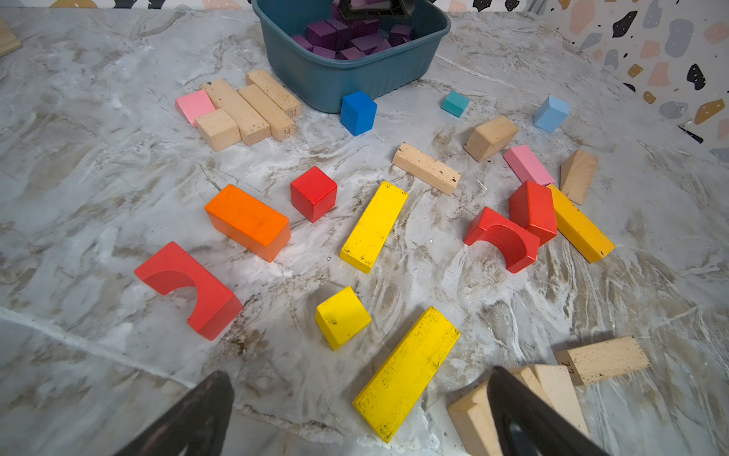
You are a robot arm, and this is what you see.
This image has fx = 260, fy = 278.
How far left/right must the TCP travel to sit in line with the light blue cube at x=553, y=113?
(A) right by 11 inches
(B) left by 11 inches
(A)
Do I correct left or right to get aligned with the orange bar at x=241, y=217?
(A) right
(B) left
(B)
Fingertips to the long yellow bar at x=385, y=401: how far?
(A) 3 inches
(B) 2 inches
(A)
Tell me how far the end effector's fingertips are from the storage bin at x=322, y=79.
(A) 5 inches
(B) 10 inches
(B)
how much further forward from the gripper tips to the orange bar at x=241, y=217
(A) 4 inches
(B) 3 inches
(A)
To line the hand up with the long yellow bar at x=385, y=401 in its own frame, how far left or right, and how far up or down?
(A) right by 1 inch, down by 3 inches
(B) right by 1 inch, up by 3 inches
(A)
